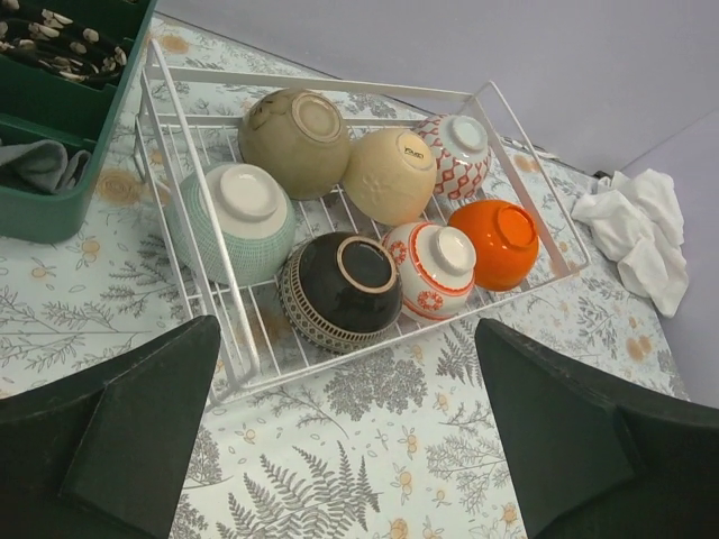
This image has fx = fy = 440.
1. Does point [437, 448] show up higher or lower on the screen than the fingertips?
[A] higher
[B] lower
B
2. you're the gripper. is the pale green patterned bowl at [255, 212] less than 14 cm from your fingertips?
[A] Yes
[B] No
B
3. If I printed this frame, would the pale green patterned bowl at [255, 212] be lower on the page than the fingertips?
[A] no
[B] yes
A
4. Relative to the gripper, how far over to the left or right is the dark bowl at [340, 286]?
Left by 0.7 cm.
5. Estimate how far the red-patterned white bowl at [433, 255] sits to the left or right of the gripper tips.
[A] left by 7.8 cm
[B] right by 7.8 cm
B
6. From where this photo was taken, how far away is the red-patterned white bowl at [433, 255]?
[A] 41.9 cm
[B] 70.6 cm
A
